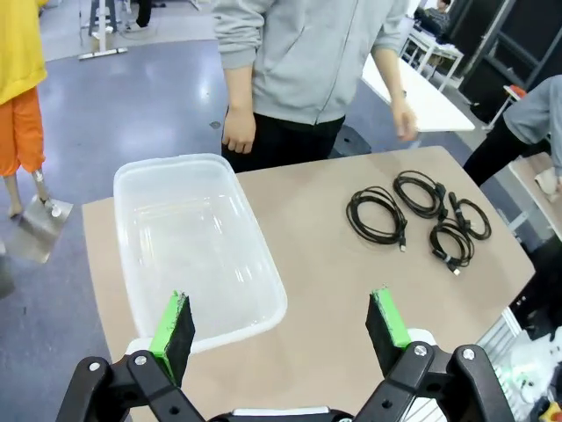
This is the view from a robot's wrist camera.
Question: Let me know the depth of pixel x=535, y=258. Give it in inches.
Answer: 68.7 inches.

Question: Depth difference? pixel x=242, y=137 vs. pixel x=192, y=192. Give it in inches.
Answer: 3.9 inches.

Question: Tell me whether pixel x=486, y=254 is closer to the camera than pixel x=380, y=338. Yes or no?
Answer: No.

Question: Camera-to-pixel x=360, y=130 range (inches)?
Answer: 96.8 inches.

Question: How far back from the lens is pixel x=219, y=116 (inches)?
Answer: 87.8 inches.

